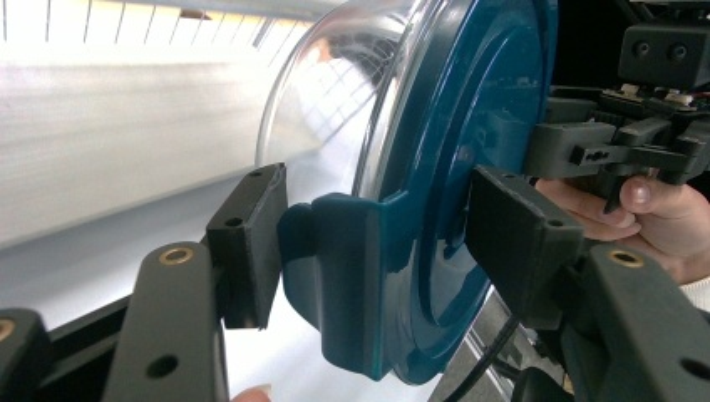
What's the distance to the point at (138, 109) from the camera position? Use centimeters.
30.7 cm
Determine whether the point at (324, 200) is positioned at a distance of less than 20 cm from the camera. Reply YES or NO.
YES
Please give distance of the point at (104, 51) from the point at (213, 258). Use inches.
13.2 in
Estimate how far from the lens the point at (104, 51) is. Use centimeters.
31.5 cm
